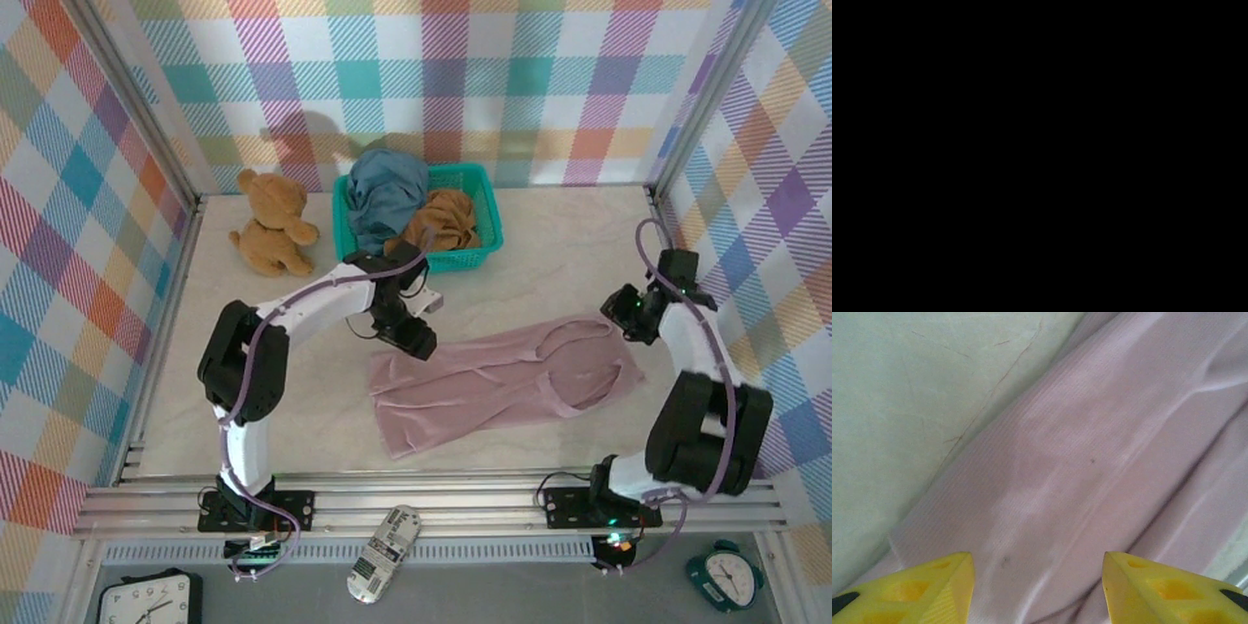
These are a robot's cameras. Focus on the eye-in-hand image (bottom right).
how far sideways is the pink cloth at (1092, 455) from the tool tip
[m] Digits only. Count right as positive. 0.031
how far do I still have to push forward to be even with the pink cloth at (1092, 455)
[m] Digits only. 0.063
